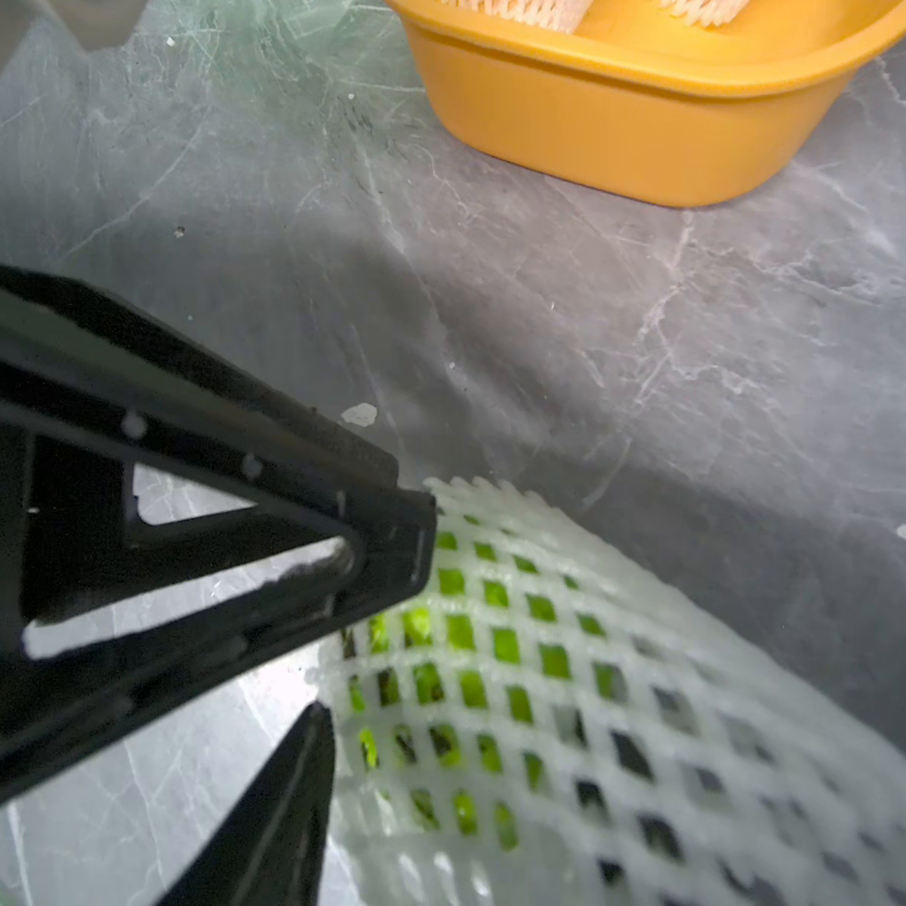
From the fingertips, how would one move along the gripper's axes to arrive at the yellow tub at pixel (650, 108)?
Answer:
Right by 0.057 metres, up by 0.102 metres and forward by 0.101 metres.
